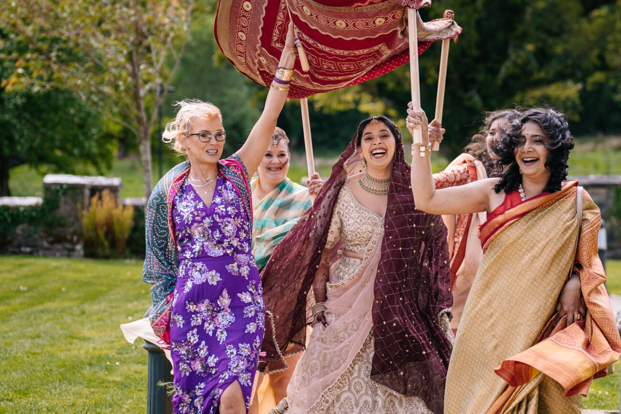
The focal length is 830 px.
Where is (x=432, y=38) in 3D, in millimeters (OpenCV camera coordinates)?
(669, -927, 4530)

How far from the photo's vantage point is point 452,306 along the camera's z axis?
17.0 ft

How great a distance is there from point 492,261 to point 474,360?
470mm

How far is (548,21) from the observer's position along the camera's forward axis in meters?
21.9

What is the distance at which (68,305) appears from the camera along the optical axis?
10996mm

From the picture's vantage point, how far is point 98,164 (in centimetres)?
2505

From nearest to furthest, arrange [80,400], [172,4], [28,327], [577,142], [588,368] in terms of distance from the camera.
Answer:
[588,368] → [80,400] → [28,327] → [172,4] → [577,142]

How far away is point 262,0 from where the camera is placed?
15.1ft

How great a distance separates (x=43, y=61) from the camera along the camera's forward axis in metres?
14.3

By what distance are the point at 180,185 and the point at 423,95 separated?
21.1 metres

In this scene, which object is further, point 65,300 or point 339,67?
point 65,300

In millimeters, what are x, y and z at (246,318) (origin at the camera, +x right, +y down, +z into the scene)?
(-308, 539, 4008)

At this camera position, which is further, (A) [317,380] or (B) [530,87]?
(B) [530,87]

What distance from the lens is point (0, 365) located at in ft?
26.0

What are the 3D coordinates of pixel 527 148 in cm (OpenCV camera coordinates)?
(100, -27, 378)

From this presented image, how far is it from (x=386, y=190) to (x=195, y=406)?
1671 millimetres

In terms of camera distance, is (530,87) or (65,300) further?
(530,87)

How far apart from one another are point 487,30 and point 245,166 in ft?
62.0

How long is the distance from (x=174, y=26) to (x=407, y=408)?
416 inches

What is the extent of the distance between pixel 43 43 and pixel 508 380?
43.6 ft

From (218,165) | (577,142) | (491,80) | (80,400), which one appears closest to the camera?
(218,165)

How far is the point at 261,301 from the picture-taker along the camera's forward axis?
4139mm

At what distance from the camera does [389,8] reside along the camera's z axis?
14.4ft
